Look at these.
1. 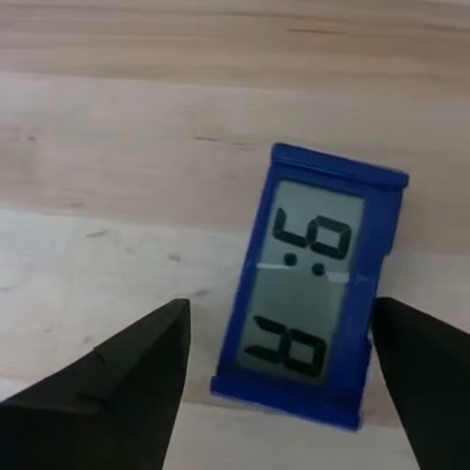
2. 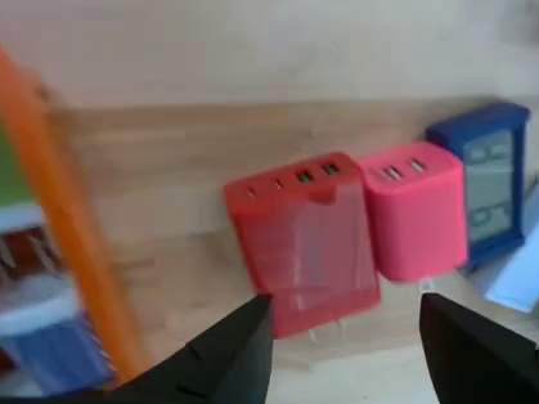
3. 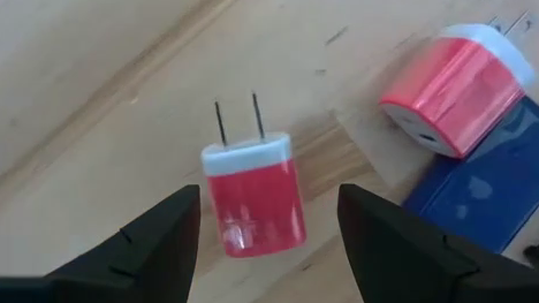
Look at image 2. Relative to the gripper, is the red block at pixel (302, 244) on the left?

Yes

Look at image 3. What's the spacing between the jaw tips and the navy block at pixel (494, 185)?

My estimate: 3.0 in.

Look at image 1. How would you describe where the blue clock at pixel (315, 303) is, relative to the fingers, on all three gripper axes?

It needs 0.2 in to the right, 0.3 in up and 0.4 in back.

